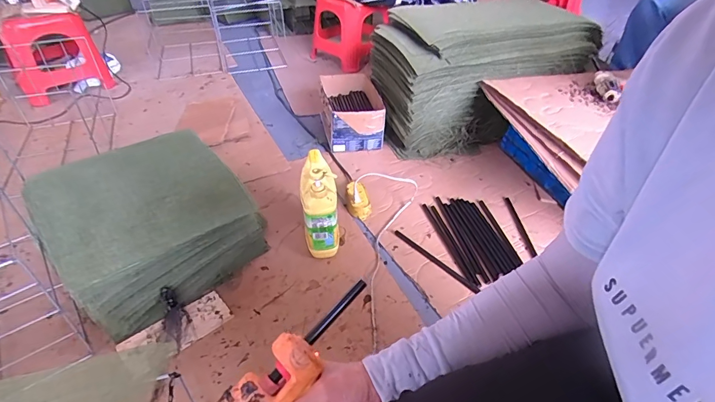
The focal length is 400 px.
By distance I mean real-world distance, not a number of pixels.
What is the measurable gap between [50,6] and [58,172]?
97.1 centimetres

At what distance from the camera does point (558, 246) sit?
41.3 cm

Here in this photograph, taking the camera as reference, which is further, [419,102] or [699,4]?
[419,102]

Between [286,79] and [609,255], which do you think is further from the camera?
[286,79]

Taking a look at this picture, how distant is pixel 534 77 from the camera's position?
1.18 metres

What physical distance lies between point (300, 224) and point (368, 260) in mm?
201

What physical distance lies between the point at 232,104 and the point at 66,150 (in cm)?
53.8

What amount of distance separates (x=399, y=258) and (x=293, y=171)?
1.412ft

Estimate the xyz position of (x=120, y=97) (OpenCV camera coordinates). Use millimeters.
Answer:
(-884, -387, 1492)

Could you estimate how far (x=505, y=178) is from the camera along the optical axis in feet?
3.79

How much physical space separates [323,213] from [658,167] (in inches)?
24.92

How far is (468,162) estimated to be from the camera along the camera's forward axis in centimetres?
123.1

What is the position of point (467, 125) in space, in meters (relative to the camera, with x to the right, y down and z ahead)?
(0.337, -0.230, 1.222)

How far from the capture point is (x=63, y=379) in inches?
17.14

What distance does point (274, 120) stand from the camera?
4.643ft

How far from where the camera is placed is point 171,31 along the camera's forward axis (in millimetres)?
1934

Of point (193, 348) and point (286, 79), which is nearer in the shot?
point (193, 348)

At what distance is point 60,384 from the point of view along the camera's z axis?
1.414ft

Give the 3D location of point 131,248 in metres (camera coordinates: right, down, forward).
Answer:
(-0.387, 0.081, 0.684)

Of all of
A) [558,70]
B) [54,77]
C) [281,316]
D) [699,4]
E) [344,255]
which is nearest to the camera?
[699,4]

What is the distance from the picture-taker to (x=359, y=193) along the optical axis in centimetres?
106.2

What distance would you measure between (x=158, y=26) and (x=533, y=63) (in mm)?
1710

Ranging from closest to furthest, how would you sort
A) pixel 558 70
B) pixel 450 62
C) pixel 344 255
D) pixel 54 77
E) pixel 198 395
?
pixel 198 395 < pixel 344 255 < pixel 450 62 < pixel 558 70 < pixel 54 77
